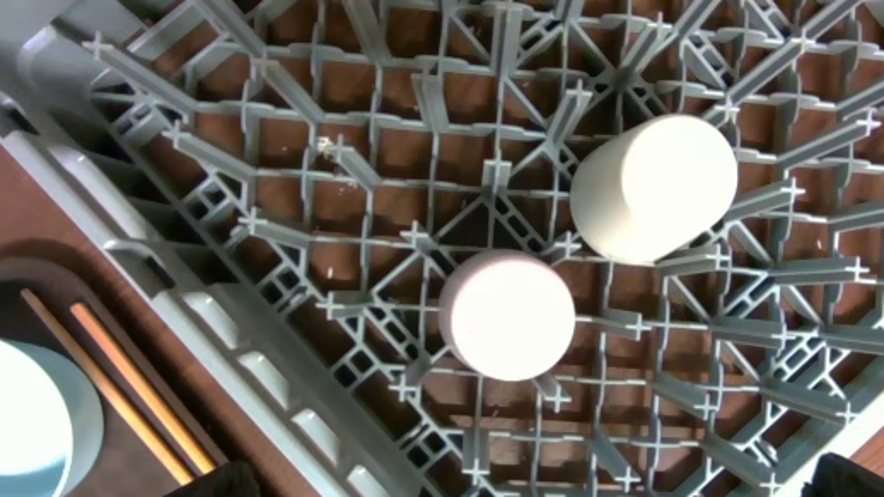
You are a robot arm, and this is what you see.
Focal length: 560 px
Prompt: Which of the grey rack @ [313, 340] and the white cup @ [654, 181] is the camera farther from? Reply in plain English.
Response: Depth comparison of the grey rack @ [313, 340] and the white cup @ [654, 181]: the farther is the grey rack.

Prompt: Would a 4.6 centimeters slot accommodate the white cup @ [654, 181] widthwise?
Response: no

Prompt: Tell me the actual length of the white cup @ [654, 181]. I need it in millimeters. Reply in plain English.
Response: Along its longest axis, the white cup @ [654, 181] measures 91 millimeters.

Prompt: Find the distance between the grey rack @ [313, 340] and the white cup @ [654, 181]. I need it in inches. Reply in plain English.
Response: The real-world distance between the grey rack @ [313, 340] and the white cup @ [654, 181] is approximately 8.9 inches.

